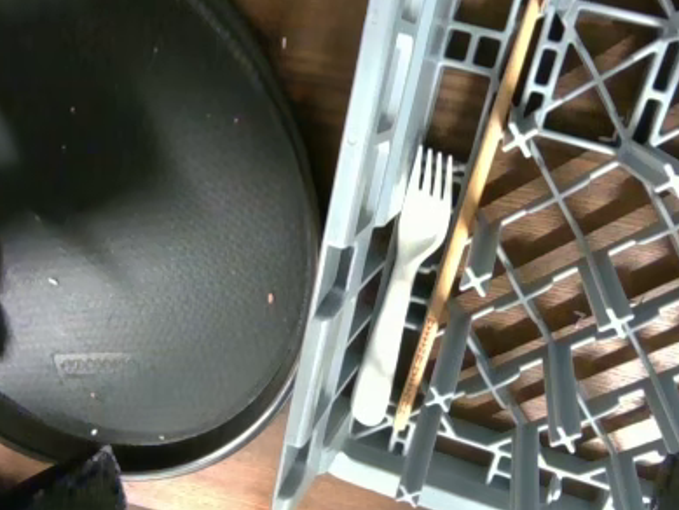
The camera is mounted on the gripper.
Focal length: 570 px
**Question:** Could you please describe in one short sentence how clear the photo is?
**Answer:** The photo is slightly soft, but the main objects are easy to make out.

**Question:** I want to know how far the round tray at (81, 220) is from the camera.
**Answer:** Close to 37 centimeters.

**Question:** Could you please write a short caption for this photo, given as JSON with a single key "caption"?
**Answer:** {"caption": "A white fork and a thin wooden stick in a grey rack beside a round black pan"}

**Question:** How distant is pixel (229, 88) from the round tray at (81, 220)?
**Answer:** 14 centimeters

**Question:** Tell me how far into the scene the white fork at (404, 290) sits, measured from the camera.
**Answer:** Looks like 29 centimeters.

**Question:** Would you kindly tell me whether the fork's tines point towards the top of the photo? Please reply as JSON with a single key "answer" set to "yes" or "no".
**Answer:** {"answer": "yes"}

